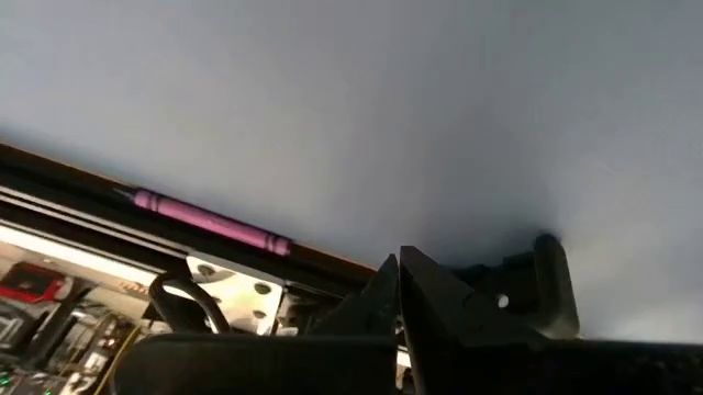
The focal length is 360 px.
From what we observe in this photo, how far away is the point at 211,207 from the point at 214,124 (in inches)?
2.41

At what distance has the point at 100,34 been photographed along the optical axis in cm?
10.5

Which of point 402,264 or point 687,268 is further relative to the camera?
point 687,268

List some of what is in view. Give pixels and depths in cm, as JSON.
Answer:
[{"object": "purple crayon", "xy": [209, 217], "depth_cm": 17.4}]

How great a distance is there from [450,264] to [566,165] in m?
0.076

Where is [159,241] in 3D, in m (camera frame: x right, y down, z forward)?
(-0.097, 0.020, 0.175)

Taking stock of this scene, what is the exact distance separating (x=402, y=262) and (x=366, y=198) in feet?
0.172

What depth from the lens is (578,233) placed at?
0.129 meters

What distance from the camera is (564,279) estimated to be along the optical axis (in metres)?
0.127

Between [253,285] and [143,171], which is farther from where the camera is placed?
[253,285]

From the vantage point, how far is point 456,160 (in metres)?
0.114

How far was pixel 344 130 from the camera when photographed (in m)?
0.114

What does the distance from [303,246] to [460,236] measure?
80 millimetres

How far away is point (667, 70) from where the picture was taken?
78mm

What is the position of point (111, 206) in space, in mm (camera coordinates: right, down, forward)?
(-120, 3, 173)

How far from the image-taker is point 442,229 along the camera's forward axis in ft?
0.480

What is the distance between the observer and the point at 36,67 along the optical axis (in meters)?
0.123

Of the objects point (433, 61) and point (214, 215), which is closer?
point (433, 61)
